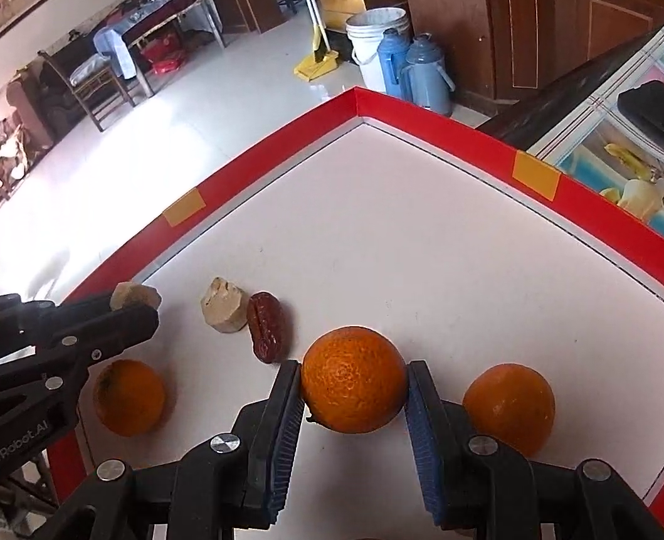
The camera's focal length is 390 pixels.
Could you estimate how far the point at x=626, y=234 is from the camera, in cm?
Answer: 12.6 centimeters
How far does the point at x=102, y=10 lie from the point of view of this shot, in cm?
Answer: 312.8 centimeters
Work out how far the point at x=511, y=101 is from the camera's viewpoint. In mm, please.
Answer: 1307 millimeters
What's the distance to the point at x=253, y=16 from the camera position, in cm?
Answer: 287.8 centimeters
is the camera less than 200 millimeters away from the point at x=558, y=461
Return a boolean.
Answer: true
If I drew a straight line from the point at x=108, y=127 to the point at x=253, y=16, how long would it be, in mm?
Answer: 1599 millimeters
